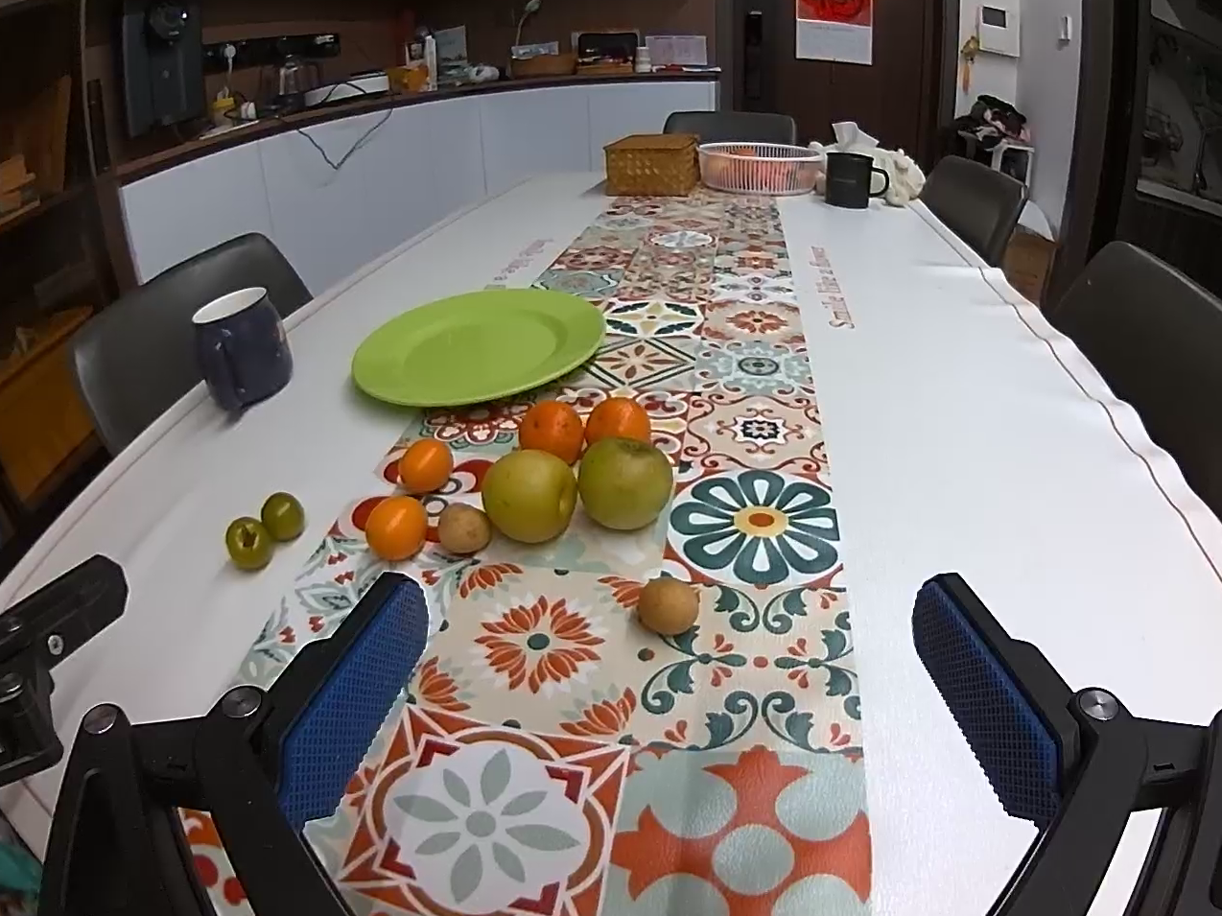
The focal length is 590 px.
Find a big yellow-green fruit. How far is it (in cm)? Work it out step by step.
Location: (526, 491)
Endpoints: (481, 496), (576, 496)
Span in the image = 576 - 481 = 95 px
Actual span ≈ 4.8 cm
Distance from the camera = focal length × actual span / span in the image = 590 × 4.8 / 95 = 29.8 cm
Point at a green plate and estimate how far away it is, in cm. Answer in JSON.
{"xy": [488, 343], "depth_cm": 50.7}
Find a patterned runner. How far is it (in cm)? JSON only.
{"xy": [578, 798], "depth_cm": 18.3}
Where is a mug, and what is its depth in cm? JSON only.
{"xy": [238, 331], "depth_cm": 39.8}
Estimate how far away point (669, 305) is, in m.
0.589
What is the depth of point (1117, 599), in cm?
24.5
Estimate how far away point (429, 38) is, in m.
1.627
